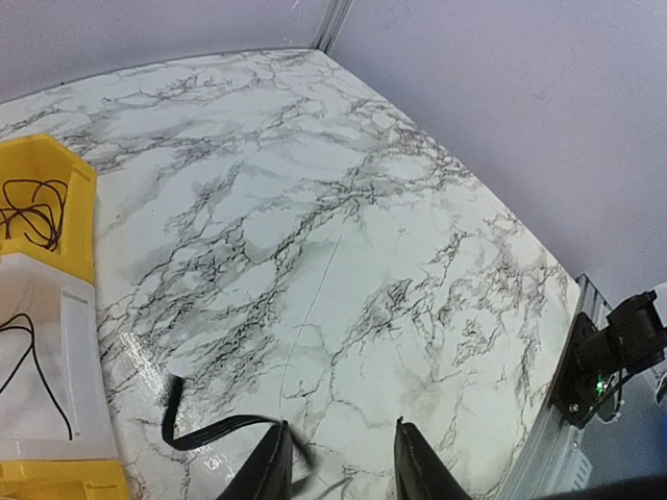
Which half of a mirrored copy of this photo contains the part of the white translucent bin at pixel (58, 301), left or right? Right.
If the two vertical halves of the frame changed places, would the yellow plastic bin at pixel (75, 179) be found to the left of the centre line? No.
